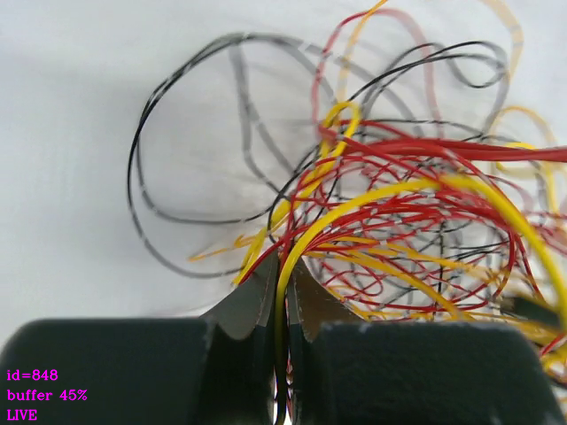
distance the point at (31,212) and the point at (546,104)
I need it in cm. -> approximately 32.8 centimetres
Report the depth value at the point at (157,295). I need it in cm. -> approximately 19.9 centimetres
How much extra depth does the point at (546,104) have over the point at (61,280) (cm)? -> approximately 4.4 centimetres
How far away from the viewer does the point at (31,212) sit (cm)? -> approximately 18.0 centimetres
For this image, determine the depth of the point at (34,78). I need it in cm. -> approximately 17.2 centimetres
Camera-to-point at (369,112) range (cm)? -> approximately 20.9 centimetres
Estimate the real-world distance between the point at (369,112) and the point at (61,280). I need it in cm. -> approximately 20.0 centimetres
